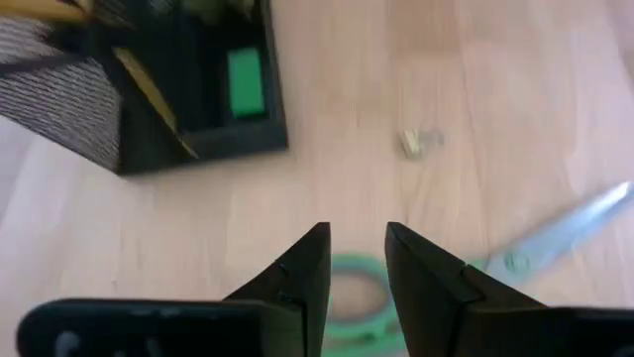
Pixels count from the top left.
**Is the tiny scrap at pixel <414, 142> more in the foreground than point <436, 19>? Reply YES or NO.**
YES

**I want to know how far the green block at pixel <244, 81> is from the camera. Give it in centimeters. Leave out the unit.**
19.8

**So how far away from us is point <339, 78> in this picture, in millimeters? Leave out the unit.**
206

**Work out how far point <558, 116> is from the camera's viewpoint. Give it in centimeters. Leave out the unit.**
19.0

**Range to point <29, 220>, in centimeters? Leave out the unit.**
18.6

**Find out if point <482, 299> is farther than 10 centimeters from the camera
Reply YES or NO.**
NO

